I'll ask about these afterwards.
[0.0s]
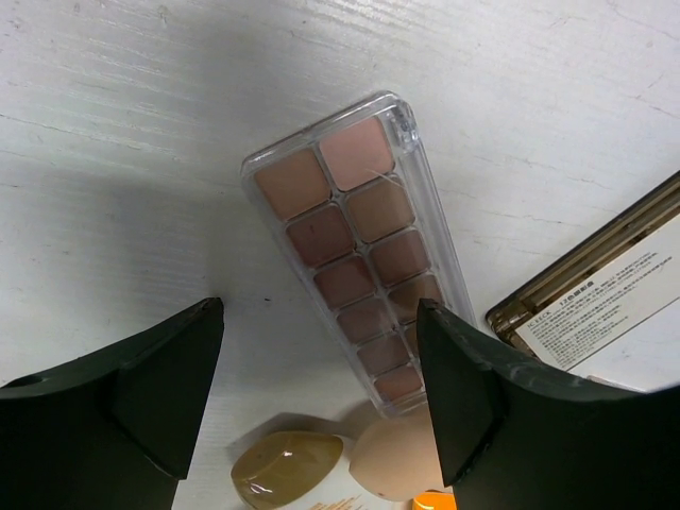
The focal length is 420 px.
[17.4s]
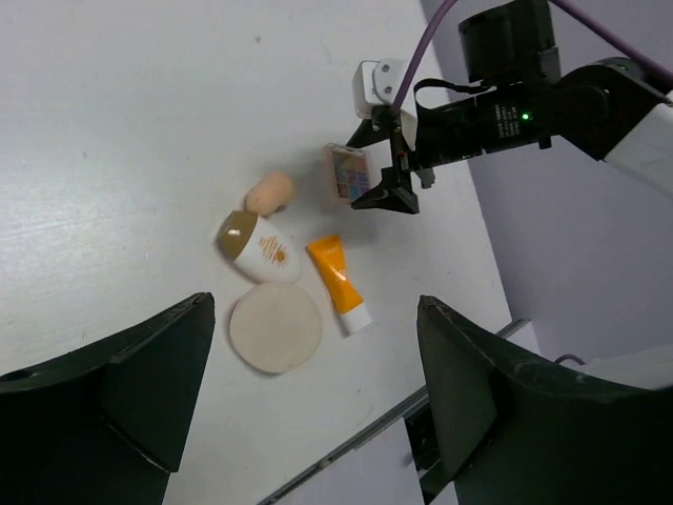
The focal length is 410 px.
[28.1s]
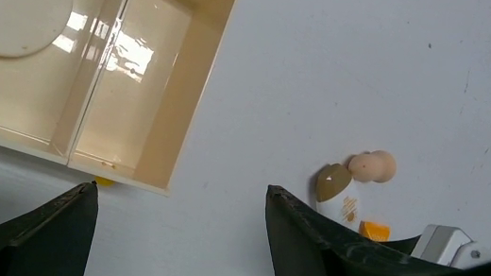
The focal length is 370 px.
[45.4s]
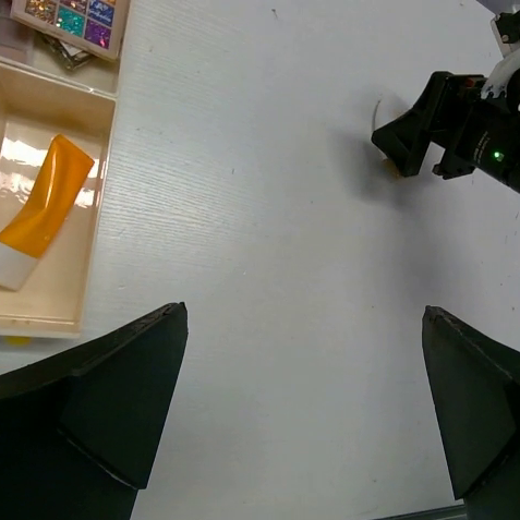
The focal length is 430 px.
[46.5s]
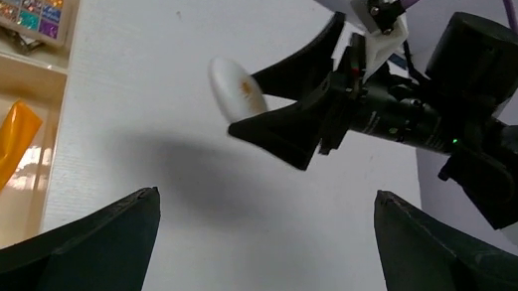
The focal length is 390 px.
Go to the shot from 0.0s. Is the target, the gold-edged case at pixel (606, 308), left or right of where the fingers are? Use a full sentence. Horizontally, the gold-edged case at pixel (606, 308) is offset from the gripper to the right.
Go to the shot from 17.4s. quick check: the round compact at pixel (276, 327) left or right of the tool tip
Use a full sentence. With the gripper as reference, the round compact at pixel (276, 327) sits to the left.
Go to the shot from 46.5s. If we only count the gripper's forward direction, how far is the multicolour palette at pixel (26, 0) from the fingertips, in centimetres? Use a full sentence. For the fingertips to be even with the multicolour palette at pixel (26, 0), the arm must advance 28.6 cm.
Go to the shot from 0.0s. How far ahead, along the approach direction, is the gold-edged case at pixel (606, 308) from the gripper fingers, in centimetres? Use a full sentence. Looking down the gripper's axis, the fingertips are behind the gold-edged case at pixel (606, 308) by 1.2 cm.
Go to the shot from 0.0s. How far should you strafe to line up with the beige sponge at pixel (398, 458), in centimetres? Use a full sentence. The left/right gap between the gripper fingers and the beige sponge at pixel (398, 458) measures 3.3 cm right.
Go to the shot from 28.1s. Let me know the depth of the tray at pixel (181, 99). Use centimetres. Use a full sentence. Seen from the camera, the tray at pixel (181, 99) lies at a depth of 29.7 cm.
